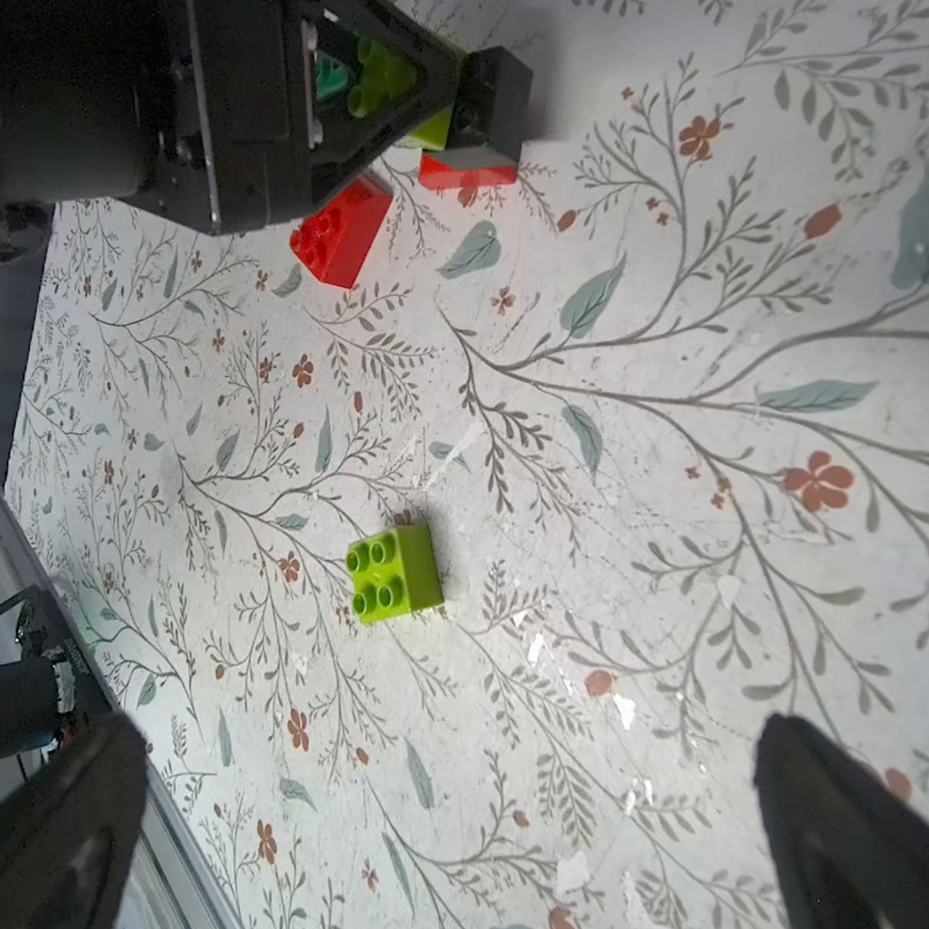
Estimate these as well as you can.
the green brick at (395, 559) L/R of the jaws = left
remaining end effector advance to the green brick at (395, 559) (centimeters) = 14.0
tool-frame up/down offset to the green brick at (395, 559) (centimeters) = 8.3 down
